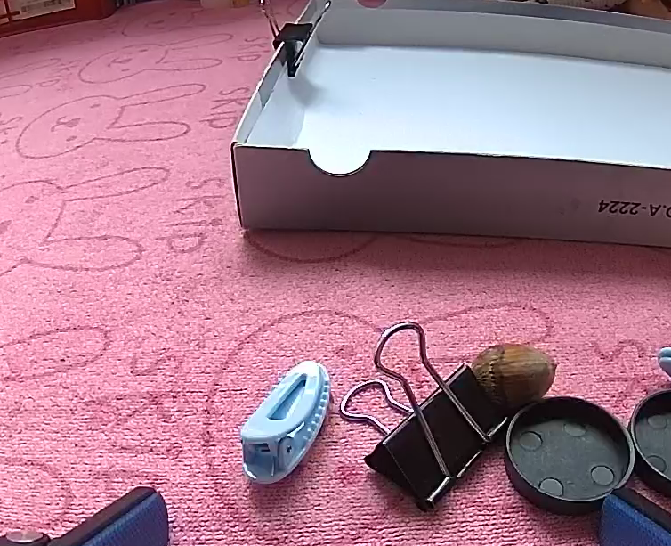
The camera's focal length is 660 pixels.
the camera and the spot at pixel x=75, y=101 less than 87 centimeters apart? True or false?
True.
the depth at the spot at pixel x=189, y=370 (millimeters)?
It's about 191 millimeters away.
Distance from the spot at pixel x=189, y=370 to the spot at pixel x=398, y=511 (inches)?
About 3.0 inches apart.
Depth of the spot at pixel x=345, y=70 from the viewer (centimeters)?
It's about 37.1 centimeters away.
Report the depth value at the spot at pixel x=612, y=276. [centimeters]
21.9 centimeters, roughly.
